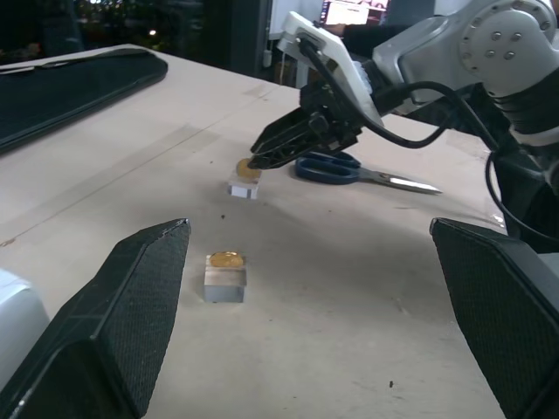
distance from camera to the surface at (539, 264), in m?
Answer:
0.067 m
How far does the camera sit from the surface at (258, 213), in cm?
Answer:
32.6 cm
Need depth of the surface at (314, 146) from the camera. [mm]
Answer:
288 mm
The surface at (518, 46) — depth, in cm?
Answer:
22.2 cm
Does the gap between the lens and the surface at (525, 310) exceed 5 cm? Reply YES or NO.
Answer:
YES
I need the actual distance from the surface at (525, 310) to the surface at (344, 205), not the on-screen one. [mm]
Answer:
295 mm
